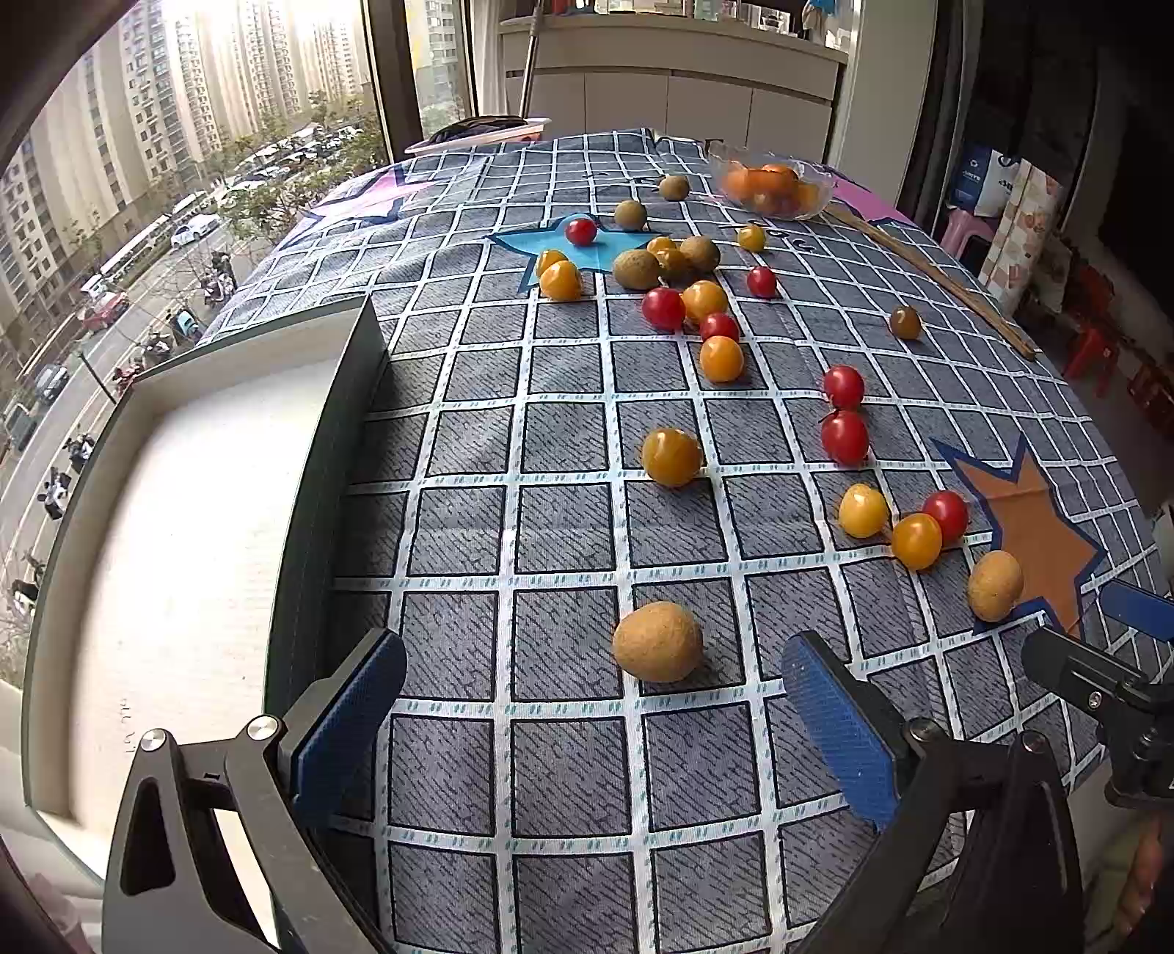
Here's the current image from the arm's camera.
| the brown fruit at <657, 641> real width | 26 mm |
